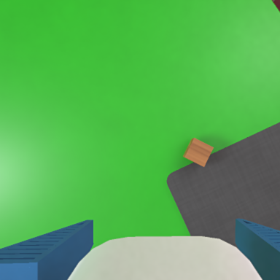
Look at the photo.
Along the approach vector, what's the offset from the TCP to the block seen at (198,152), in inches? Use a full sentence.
The gripper's remaining advance to be level with the block seen at (198,152) is 5.4 in.
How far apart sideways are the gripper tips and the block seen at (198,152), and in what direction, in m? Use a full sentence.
Seen from the wrist camera, the block seen at (198,152) is offset from the fingertips by 0.038 m to the right.
